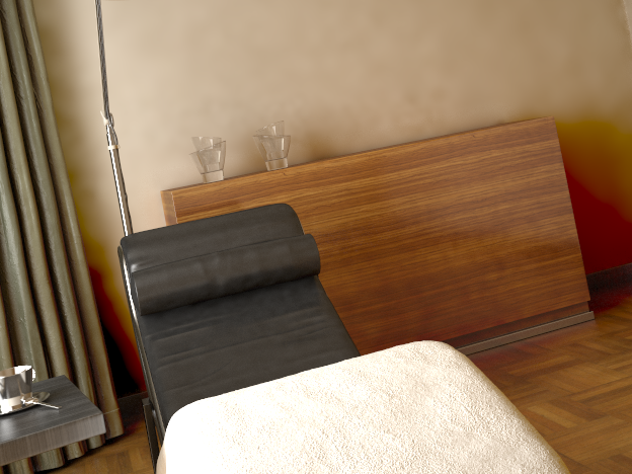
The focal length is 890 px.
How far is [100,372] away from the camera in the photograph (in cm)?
355

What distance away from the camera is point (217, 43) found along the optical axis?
3.86 metres

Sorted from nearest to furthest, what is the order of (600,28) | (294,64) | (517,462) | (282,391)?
(517,462) < (282,391) < (294,64) < (600,28)

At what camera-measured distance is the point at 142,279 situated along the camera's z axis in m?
2.66

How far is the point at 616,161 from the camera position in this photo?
14.5 ft

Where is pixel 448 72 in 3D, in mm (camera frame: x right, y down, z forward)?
(627, -774, 4163)

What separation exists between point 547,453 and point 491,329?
88.8 inches

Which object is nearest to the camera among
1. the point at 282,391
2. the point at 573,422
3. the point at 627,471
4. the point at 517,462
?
the point at 517,462

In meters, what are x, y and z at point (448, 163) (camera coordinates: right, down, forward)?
(0.55, -0.30, 3.71)

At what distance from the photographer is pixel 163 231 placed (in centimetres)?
290

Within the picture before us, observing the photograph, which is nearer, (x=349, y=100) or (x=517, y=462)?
(x=517, y=462)

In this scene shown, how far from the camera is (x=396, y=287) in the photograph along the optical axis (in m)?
3.67

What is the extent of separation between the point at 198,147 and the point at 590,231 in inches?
80.1

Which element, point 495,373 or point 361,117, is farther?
point 361,117

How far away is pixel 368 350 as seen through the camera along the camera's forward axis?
12.0 feet

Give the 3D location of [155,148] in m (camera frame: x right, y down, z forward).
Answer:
(-0.68, -0.38, 3.82)

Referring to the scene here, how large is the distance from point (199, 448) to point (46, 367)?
1.83 meters

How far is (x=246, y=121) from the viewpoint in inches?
154

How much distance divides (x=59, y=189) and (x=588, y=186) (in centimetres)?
250

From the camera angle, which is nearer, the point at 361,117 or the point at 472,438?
the point at 472,438

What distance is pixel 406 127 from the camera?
4120 mm

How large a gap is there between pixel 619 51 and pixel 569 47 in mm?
288

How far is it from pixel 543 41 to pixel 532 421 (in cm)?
213
